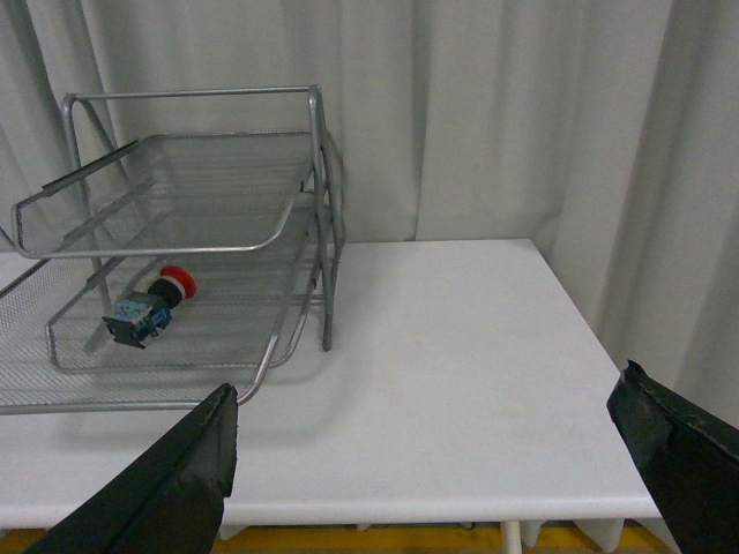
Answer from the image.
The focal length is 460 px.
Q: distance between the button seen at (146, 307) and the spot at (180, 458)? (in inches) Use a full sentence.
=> A straight line from the button seen at (146, 307) to the spot at (180, 458) would be 15.1 inches long.
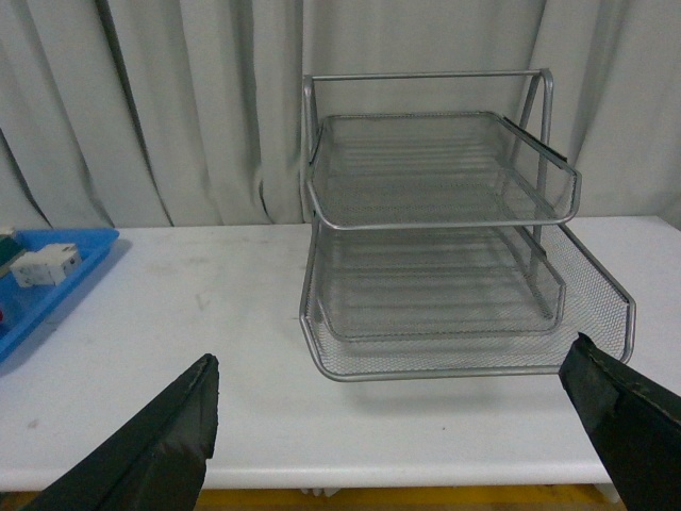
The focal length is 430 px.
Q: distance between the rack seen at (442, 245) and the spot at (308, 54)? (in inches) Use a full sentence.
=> A straight line from the rack seen at (442, 245) to the spot at (308, 54) would be 13.4 inches long.
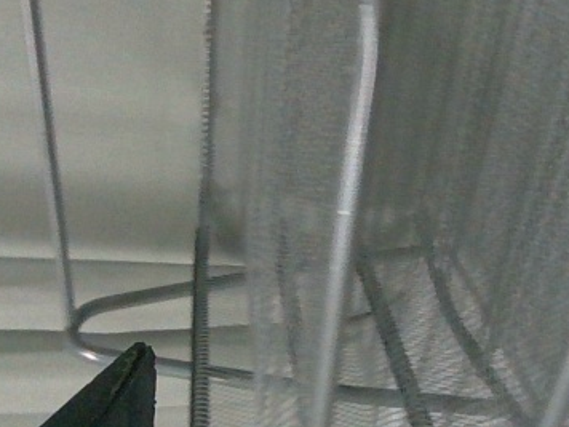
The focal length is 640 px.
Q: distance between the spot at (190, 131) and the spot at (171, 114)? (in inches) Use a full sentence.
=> A straight line from the spot at (190, 131) to the spot at (171, 114) would be 0.7 inches long.
